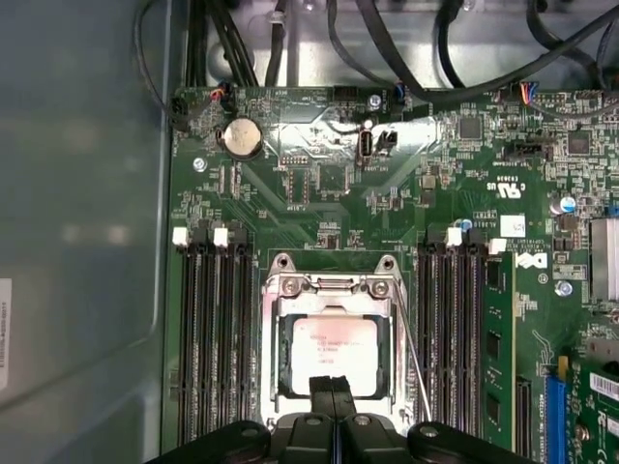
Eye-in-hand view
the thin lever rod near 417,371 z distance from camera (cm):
19.8
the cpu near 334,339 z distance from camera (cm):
19.4
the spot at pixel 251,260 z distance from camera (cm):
20.4
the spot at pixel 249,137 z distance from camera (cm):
20.3
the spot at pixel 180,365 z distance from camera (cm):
20.1
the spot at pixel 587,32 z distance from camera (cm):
18.7
